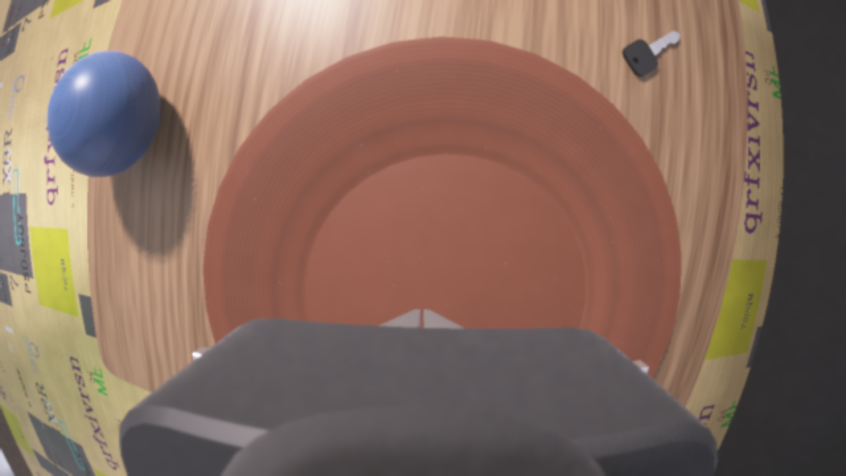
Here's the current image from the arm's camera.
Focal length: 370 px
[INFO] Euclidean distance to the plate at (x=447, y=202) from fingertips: 5.4 centimeters
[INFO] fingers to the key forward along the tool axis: 2.5 centimeters
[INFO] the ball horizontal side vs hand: left
